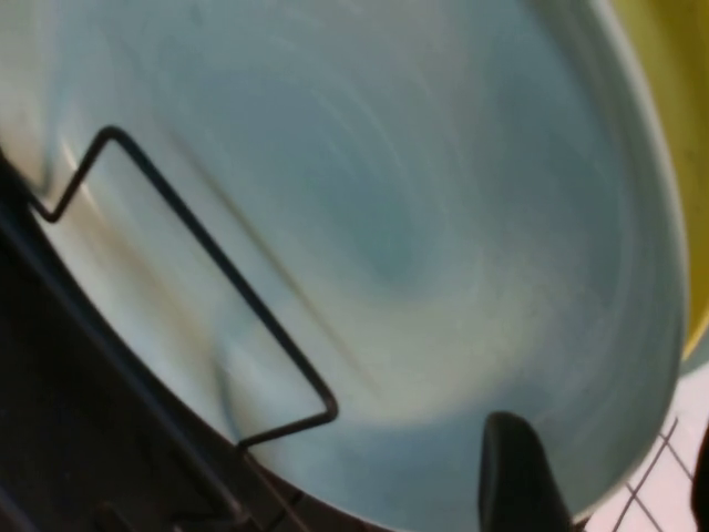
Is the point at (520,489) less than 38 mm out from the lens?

no

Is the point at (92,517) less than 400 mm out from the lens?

yes

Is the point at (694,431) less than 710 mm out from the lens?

yes

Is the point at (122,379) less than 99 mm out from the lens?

no

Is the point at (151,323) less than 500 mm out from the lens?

yes

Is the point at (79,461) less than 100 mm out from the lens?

no

